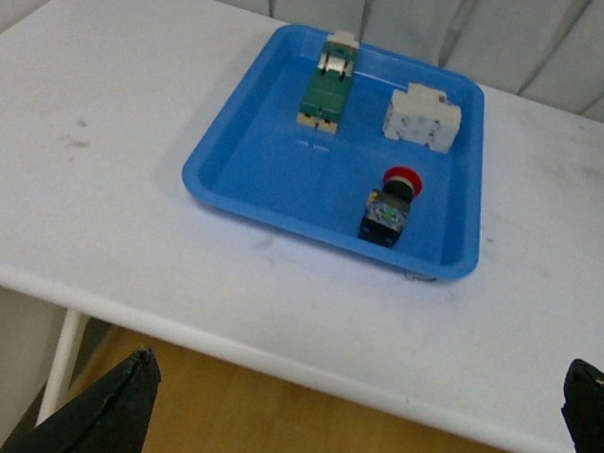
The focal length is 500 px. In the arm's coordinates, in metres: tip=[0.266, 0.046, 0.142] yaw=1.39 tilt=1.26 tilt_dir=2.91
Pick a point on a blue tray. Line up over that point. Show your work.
Blue tray: at (272, 171)
Spot straight below the gripper: below the picture
Offset right in the picture ≈ -0.002 m
Offset up in the picture ≈ 0.326 m
Picture right, in the arm's axes = (cos(yaw), sin(yaw)) = (cos(1.39), sin(1.39)) = (0.180, 0.984)
Picture up, in the arm's axes = (-sin(yaw), cos(yaw)) = (-0.984, 0.180)
Move = offset right × picture right + offset up × picture up = -0.002 × (0.180, 0.984) + 0.326 × (-0.984, 0.180) = (-0.321, 0.057) m
New position = tip + move = (0.266, 0.046) + (-0.321, 0.057) = (-0.055, 0.103) m
Length of the move = √((-0.321)² + 0.057²) = 0.326 m
Lined up before moving (within 0.02 m)? 0.326 ≥ 0.02, so no
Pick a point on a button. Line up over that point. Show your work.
Button: at (390, 204)
Spot straight below the gripper: below the picture
Offset right in the picture ≈ 0.102 m
Offset up in the picture ≈ 0.272 m
Picture right, in the arm's axes = (cos(yaw), sin(yaw)) = (cos(1.39), sin(1.39)) = (0.180, 0.984)
Picture up, in the arm's axes = (-sin(yaw), cos(yaw)) = (-0.984, 0.180)
Move = offset right × picture right + offset up × picture up = 0.102 × (0.180, 0.984) + 0.272 × (-0.984, 0.180) = (-0.249, 0.149) m
New position = tip + move = (0.266, 0.046) + (-0.249, 0.149) = (0.017, 0.195) m
Length of the move = √((-0.249)² + 0.149²) = 0.290 m
Lined up before moving (within 0.02 m)? 0.290 ≥ 0.02, so no
